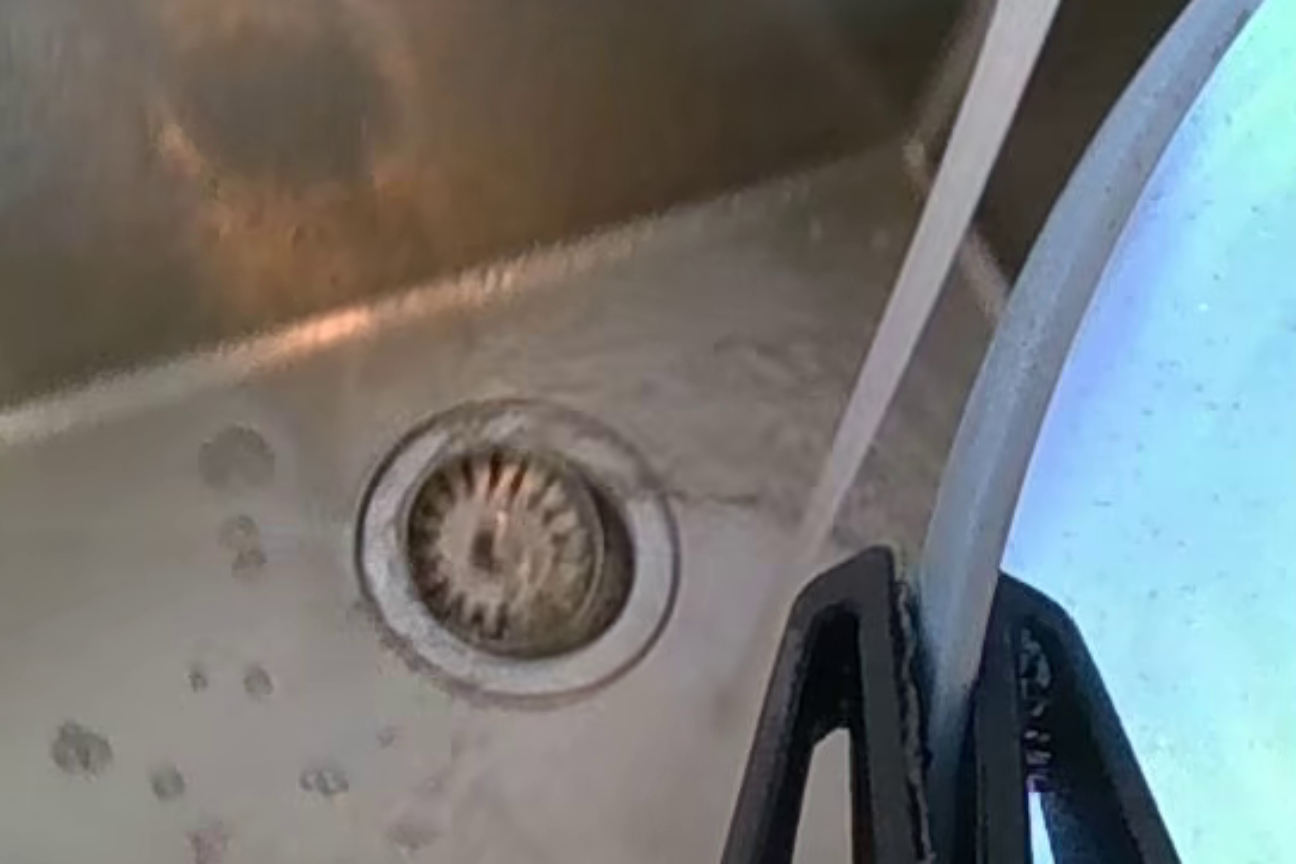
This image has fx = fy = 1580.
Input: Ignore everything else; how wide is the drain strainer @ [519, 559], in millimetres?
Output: Approx. 118 mm
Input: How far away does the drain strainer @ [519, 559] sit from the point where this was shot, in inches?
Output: Approx. 23.1 in
